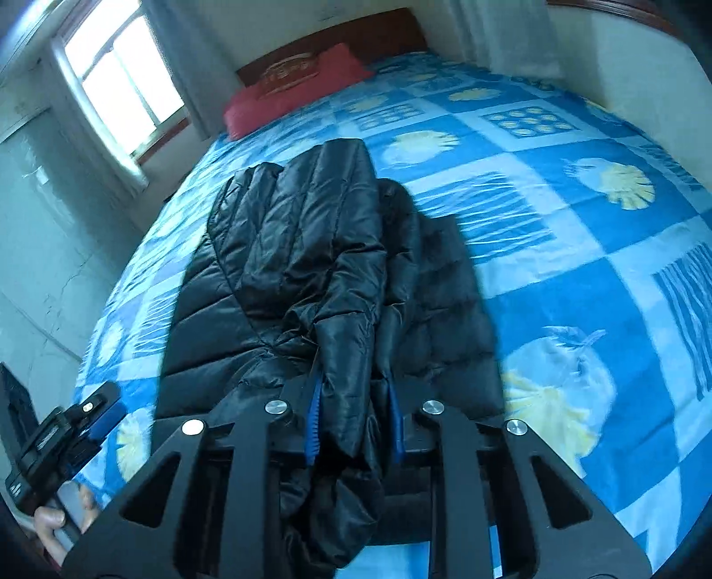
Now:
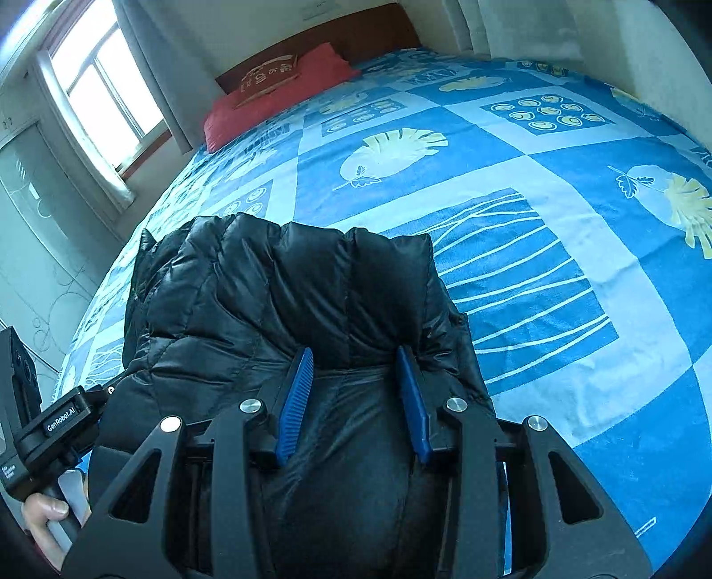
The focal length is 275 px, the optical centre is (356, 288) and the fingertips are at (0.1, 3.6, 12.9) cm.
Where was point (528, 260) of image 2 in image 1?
[505, 205]
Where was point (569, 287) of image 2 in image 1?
[527, 216]
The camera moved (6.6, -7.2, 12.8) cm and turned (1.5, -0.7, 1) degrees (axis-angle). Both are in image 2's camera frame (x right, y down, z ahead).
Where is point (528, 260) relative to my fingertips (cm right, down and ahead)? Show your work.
In image 1: (505, 205)
Lens distortion: too large to triangulate
Estimated depth ≈ 14.1 cm
Right of the camera ≈ 10.3 cm
Down from the camera ≈ -1.6 cm
Offset = (right, down, depth) - fingertips = (10.3, -1.6, 14.1) - (0.1, 3.6, 12.9) = (10.2, -5.2, 1.2) cm
Would closing now pinch that exact spot? no
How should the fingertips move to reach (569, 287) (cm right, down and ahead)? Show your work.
In image 1: (527, 216)
Lens distortion: too large to triangulate
Estimated depth ≈ 11.9 cm
Right of the camera ≈ 11.8 cm
Down from the camera ≈ 0.0 cm
Offset = (right, down, depth) - fingertips = (11.8, 0.0, 11.9) - (0.1, 3.6, 12.9) = (11.7, -3.6, -1.0) cm
Would closing now pinch that exact spot? no
